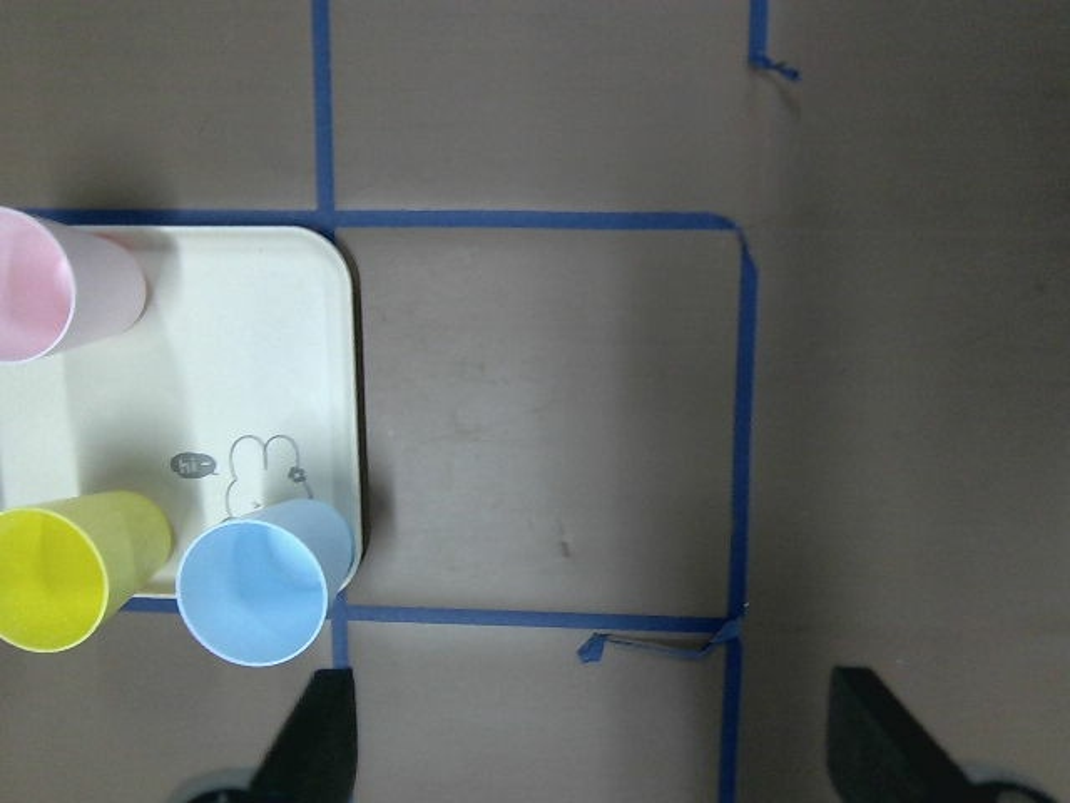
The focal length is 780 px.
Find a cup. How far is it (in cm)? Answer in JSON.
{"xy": [69, 593], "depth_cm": 43.6}
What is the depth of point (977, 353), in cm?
43.4
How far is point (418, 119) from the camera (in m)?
0.430
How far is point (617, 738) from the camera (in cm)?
47.6
